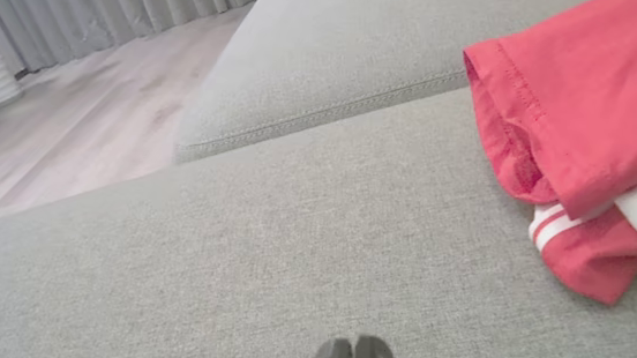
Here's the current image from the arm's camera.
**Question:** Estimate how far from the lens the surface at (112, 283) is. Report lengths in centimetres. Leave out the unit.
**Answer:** 30.7

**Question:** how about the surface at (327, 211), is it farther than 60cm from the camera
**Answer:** No

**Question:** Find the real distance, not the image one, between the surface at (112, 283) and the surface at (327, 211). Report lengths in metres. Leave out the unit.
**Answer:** 0.122

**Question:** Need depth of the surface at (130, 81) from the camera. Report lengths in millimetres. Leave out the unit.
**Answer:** 2844

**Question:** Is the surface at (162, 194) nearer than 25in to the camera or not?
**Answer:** Yes

